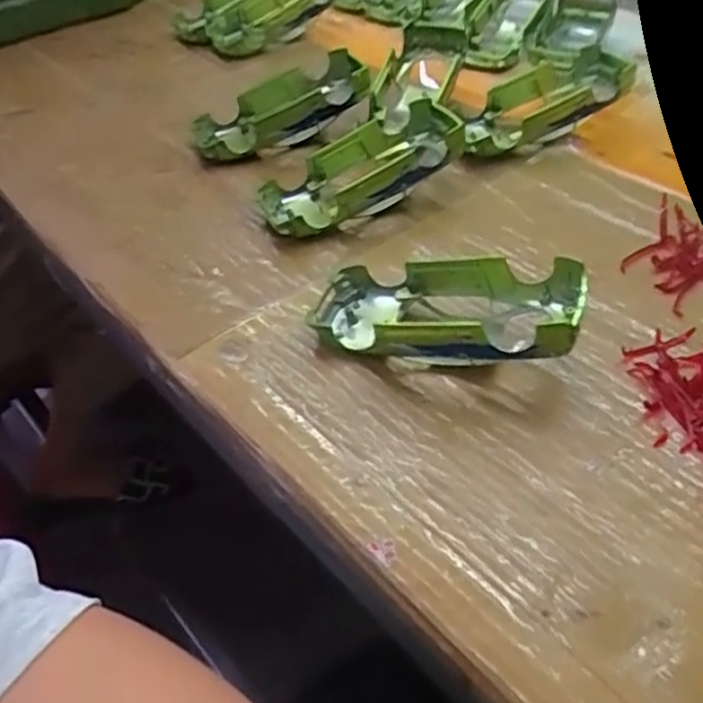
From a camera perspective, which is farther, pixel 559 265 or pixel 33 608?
pixel 559 265

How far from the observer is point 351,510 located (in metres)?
0.292

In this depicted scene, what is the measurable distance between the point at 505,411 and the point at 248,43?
495mm

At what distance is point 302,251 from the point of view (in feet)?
1.421

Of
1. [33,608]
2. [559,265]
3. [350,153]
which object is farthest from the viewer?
[350,153]

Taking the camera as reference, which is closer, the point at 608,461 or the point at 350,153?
the point at 608,461

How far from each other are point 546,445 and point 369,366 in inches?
3.65

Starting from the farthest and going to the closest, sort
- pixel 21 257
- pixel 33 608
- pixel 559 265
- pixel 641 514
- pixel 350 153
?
pixel 21 257, pixel 350 153, pixel 559 265, pixel 641 514, pixel 33 608

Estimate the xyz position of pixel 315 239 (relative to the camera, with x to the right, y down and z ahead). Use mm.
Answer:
(-22, -68, 433)

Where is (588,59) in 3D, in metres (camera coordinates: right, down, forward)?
(0.173, -0.213, 0.518)

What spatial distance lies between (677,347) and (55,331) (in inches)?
27.08

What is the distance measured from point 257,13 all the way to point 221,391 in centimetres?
49.3

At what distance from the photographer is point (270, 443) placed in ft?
1.046

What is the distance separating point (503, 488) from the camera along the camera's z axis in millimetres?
294

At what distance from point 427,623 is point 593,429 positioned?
116mm

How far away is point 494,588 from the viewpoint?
262mm

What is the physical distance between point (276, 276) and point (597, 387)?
0.190 m

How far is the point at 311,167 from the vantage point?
460mm

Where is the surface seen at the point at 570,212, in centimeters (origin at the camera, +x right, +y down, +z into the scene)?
(13.9, -8.8, 45.0)

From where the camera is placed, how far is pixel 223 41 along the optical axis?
65.7cm

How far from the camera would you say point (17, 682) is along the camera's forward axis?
0.219 m

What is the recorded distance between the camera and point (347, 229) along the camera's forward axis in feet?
1.433

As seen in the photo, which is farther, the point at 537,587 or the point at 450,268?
the point at 450,268
